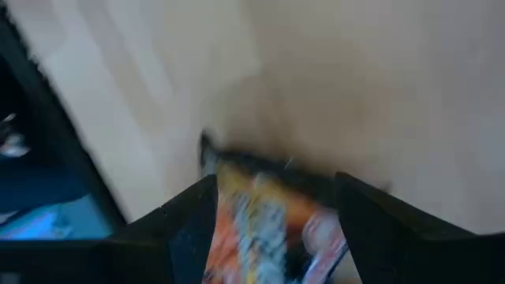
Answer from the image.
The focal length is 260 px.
* **gripper approach distance the dark Maruchan noodle packet (millimetres):** 23
* **lateral and vertical end effector move to the dark Maruchan noodle packet (millimetres):** 6 to the right; 53 down
